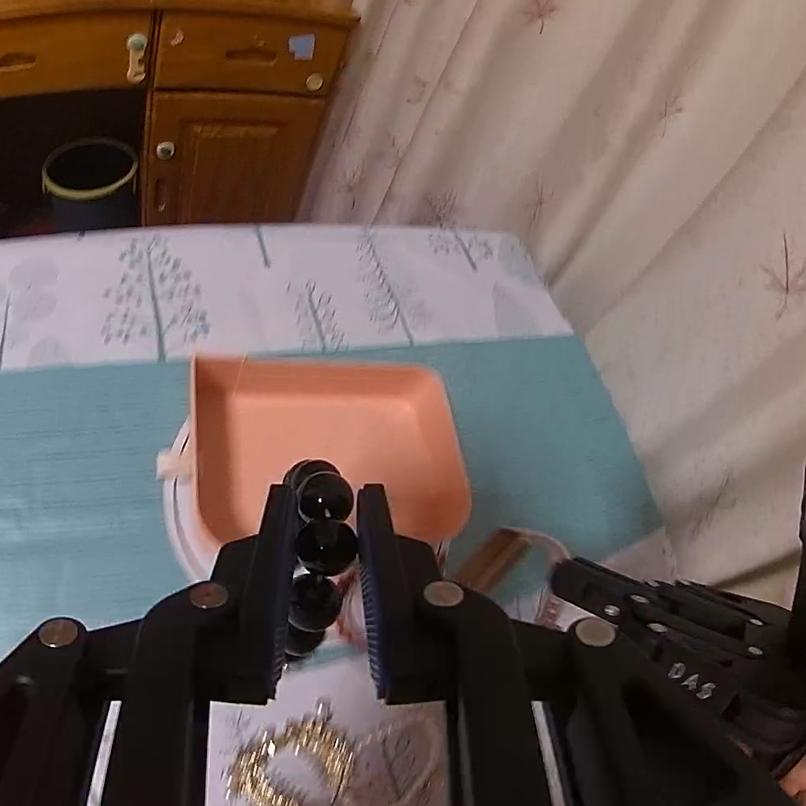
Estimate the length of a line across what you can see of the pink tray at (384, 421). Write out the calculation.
True size ≈ 18.3 cm
Opposite edges: (195, 450), (459, 449)
Apparent size = √((459 − 195)² + (450 − 449)²) = 264 px
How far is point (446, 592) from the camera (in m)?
0.076
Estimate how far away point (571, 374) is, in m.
0.486
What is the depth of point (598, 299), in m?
0.509
